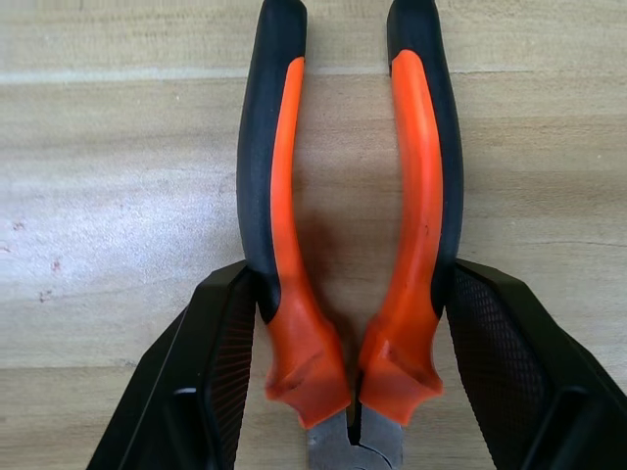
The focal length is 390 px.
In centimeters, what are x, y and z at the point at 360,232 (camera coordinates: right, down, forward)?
(1.4, -0.1, 10.5)

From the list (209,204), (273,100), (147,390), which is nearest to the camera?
(147,390)

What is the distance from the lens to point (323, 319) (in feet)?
0.297

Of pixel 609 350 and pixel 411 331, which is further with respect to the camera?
pixel 609 350

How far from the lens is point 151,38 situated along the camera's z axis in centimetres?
10.6

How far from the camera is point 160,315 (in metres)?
0.108

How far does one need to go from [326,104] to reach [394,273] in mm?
49

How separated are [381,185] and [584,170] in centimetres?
5.9

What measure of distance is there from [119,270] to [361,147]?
0.075 m

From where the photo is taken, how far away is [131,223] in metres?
0.107

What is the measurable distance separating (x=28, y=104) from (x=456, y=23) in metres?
0.121

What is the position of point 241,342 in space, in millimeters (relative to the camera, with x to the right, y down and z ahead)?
(-14, 22, 80)

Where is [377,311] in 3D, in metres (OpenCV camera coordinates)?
(0.019, 0.021, 0.106)

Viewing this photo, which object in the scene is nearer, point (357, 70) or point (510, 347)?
point (510, 347)

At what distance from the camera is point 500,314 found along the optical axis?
70 millimetres

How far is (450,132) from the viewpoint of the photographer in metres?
0.089

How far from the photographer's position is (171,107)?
0.349 ft

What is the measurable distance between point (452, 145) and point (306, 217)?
0.041 m

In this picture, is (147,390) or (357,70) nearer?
(147,390)

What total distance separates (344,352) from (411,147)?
57mm

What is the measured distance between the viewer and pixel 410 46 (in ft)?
0.298

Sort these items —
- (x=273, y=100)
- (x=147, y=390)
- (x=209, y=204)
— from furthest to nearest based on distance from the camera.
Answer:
(x=209, y=204) → (x=273, y=100) → (x=147, y=390)

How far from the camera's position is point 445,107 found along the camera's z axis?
8.9 centimetres
